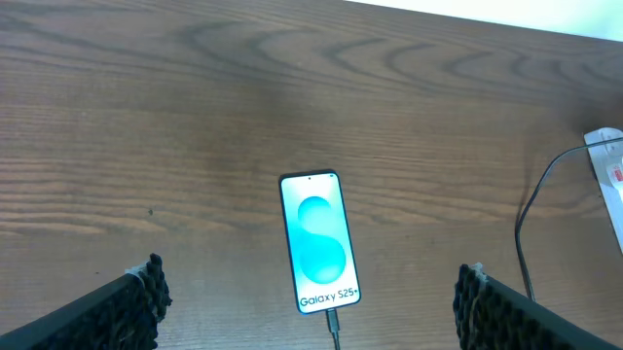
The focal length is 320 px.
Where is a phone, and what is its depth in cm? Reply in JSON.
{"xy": [323, 266], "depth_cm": 36.2}
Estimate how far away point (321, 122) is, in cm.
42.2
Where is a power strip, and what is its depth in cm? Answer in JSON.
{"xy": [602, 154], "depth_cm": 50.4}
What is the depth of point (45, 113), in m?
0.346
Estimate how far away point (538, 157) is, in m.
0.495
